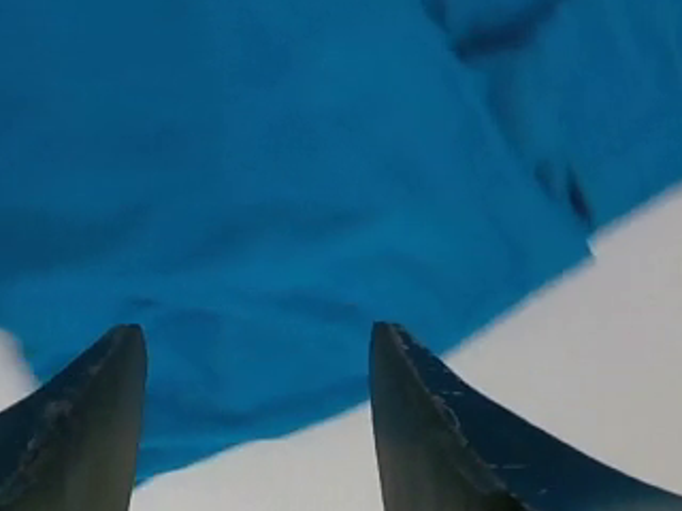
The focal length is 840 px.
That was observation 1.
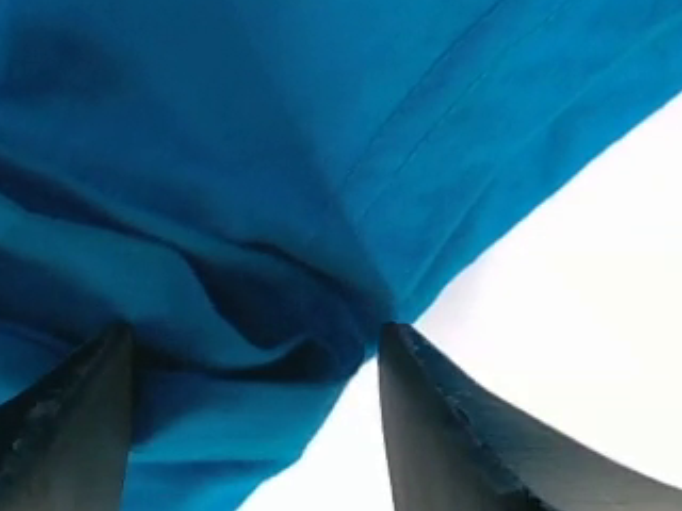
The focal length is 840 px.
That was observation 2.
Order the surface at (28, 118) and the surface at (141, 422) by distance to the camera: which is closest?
The surface at (28, 118)
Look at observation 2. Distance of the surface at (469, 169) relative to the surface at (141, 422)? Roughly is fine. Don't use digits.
Seven centimetres
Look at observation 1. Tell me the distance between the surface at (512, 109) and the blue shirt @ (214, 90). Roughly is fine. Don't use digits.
Twelve centimetres
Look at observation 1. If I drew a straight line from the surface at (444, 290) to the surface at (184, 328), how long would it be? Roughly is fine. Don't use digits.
Ten centimetres
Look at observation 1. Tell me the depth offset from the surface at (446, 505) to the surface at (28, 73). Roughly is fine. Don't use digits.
Sixteen centimetres
